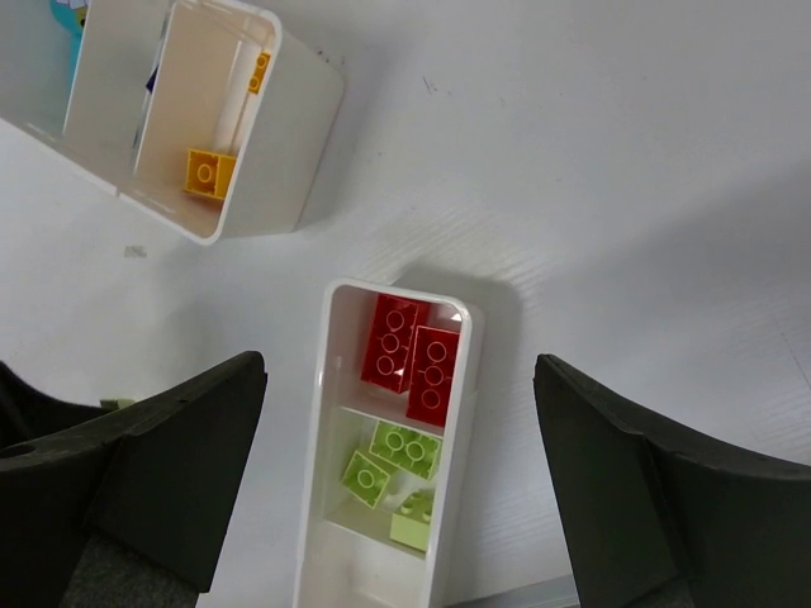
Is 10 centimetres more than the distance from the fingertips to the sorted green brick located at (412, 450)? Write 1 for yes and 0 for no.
0
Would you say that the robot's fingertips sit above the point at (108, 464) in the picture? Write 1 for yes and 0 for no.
1.
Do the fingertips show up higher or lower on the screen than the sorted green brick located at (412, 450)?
In the picture, the fingertips appear higher than the sorted green brick located at (412, 450).
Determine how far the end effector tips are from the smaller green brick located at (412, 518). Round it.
About 22 centimetres from the smaller green brick located at (412, 518).
